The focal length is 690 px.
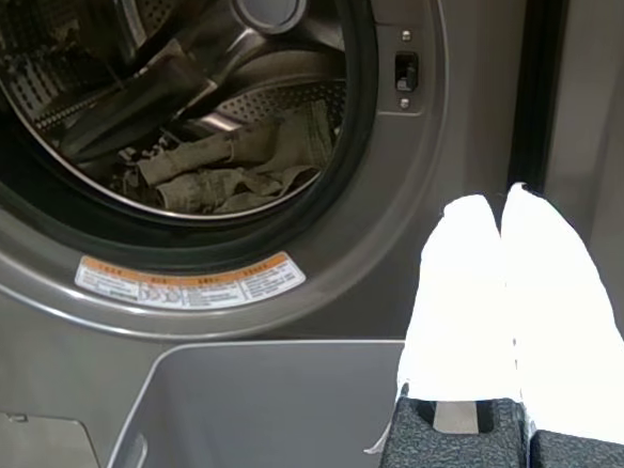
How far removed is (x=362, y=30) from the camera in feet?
1.970

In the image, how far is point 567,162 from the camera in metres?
0.575

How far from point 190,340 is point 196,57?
59.7 centimetres

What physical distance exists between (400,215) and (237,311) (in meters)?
0.211

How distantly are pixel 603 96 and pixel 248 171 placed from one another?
485 mm

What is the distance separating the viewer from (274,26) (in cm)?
111.3

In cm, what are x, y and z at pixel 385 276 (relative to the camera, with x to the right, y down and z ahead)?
(7.3, 4.1, 68.0)

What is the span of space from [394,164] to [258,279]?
7.78 inches

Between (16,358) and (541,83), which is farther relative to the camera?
(16,358)

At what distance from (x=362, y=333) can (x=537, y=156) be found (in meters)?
0.258

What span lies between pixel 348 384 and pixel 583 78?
0.398 metres

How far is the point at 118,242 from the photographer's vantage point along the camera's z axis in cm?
76.3

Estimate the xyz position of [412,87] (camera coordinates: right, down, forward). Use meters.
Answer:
(0.091, -0.132, 0.616)

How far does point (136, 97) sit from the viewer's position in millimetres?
1117

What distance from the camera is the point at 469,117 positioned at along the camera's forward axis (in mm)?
583

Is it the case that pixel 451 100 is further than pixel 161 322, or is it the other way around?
pixel 161 322

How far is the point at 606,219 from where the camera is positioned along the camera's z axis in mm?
576

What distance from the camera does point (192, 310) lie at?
0.770 meters

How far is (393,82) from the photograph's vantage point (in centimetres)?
62.1

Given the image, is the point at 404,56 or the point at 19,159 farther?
the point at 19,159

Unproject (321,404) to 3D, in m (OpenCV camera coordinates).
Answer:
(0.012, 0.184, 0.758)
